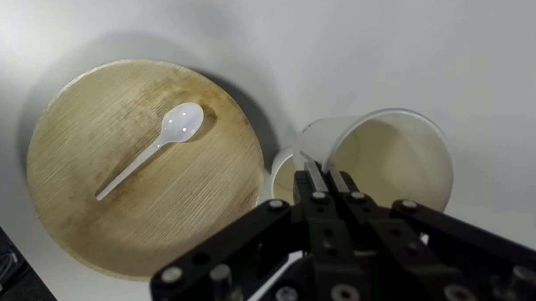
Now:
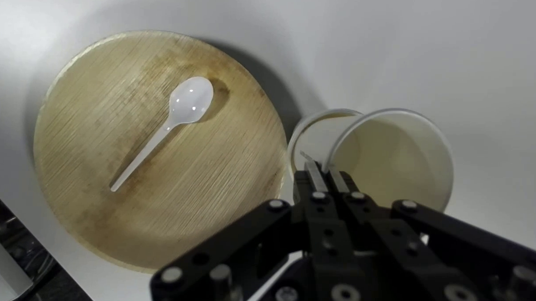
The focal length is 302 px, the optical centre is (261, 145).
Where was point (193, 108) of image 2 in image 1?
[183, 129]
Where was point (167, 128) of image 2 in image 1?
[158, 145]
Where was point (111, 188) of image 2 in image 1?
[96, 197]
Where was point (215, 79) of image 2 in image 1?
[205, 106]
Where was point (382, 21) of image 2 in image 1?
[349, 71]
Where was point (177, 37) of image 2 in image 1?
[177, 68]
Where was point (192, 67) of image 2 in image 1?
[186, 93]
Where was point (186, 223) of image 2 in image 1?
[165, 234]
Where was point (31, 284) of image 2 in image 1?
[1, 288]
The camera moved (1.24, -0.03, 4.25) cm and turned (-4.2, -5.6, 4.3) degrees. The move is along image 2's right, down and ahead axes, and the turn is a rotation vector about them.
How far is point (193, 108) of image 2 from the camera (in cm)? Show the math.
In image 1: (183, 129)
Lens distortion: small
Without the rotation = (183, 129) rotated by (4.2, 5.6, -4.3) degrees = (212, 112)
Disparity in x = 212 − 193 = 19 px
Pixels from centre = 212 − 261 = -49 px
Depth = (focal length × move right − pixels from centre × move ahead) / disparity = (302 × 1.24 − (-49) × 4.25) / 19 = (374.48 − (-208.25)) / 19 = 582.73 / 19 = 30.7 cm
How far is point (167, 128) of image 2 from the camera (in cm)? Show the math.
In image 1: (158, 145)
Lens distortion: small
Without the rotation = (158, 145) rotated by (4.2, 5.6, -4.3) degrees = (189, 130)
Disparity in x = 189 − 167 = 22 px
Pixels from centre = 189 − 261 = -72 px
Depth = (focal length × move right − pixels from centre × move ahead) / disparity = (302 × 1.24 − (-72) × 4.25) / 22 = (374.48 − (-306)) / 22 = 680.48 / 22 = 30.9 cm
